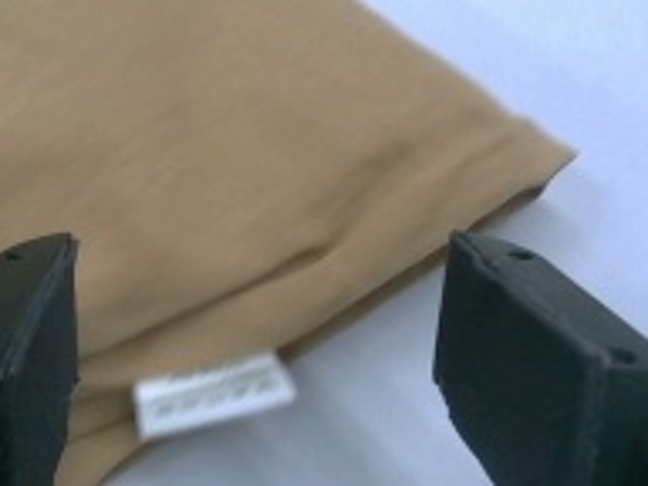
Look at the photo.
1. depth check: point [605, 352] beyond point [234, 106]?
no
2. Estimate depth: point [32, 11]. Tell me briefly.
About 7.6 in from the camera.
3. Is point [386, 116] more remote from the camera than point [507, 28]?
no
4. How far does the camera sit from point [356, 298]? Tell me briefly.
Close to 6.2 in.
